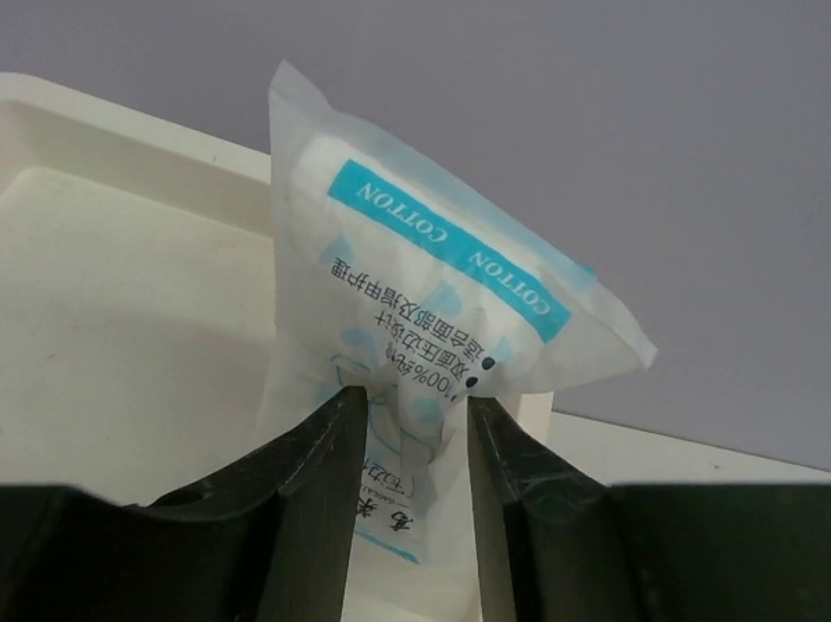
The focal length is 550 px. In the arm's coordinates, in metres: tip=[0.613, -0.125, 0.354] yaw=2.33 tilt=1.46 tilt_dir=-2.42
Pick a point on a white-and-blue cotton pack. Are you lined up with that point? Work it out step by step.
White-and-blue cotton pack: pixel (417, 278)
Spot straight below the gripper: (414, 399)
Gap right in the picture ≈ -0.009 m
Gap up in the picture ≈ 0.013 m
Picture right, in the arm's axes = (cos(yaw), sin(yaw)) = (cos(2.33), sin(2.33)) = (-0.688, 0.725)
Picture up, in the arm's axes = (-sin(yaw), cos(yaw)) = (-0.725, -0.688)
Move = gap right × picture right + gap up × picture up = -0.009 × (-0.688, 0.725) + 0.013 × (-0.725, -0.688) = (-0.003, -0.015) m
New position = tip + move = (0.613, -0.125) + (-0.003, -0.015) = (0.610, -0.140) m
Length of the move = √((-0.003)² + (-0.015)²) = 0.015 m
Lined up (within 0.02 m)? 0.015 < 0.02, so yes
